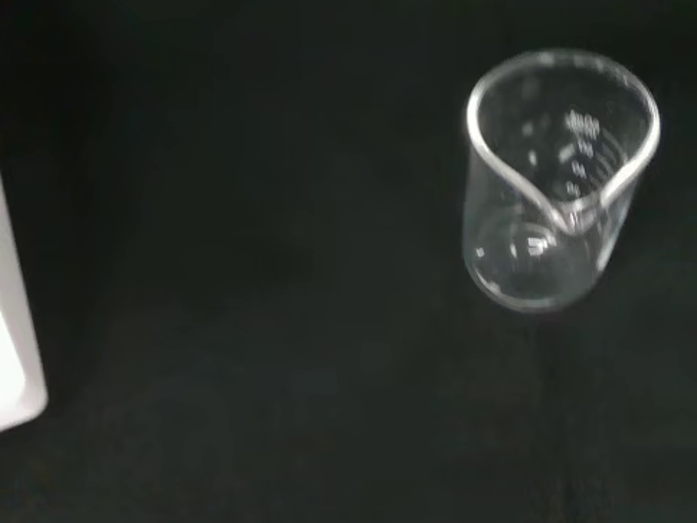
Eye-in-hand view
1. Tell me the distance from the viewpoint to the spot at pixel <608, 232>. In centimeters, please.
Approximately 28.2 cm
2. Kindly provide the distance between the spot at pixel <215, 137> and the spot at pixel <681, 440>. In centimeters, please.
Approximately 20.8 cm
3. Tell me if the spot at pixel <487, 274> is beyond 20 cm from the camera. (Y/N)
Y
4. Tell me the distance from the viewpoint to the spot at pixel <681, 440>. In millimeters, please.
Approximately 287 mm
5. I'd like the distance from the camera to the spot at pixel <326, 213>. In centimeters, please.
Approximately 33.8 cm
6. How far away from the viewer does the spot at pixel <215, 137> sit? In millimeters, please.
Approximately 360 mm
